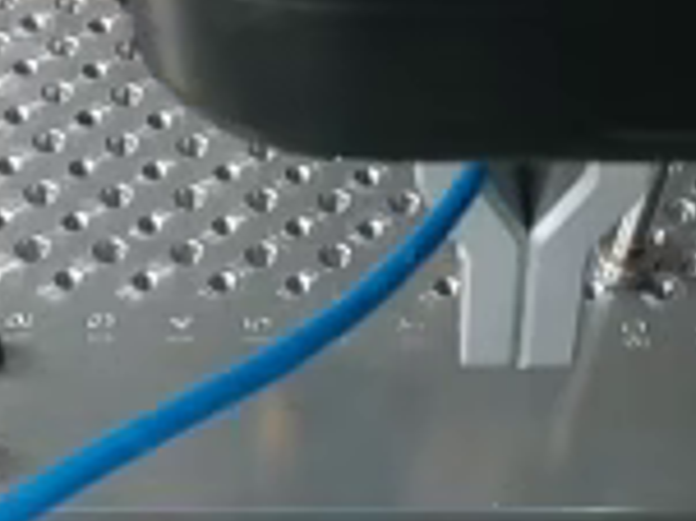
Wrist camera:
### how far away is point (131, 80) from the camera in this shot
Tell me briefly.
41.8 cm from the camera.

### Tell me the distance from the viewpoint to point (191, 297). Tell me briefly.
Roughly 36.7 cm from the viewpoint.

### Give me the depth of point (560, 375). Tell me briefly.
Roughly 35.7 cm.

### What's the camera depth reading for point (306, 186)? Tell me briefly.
Roughly 39.5 cm from the viewpoint.

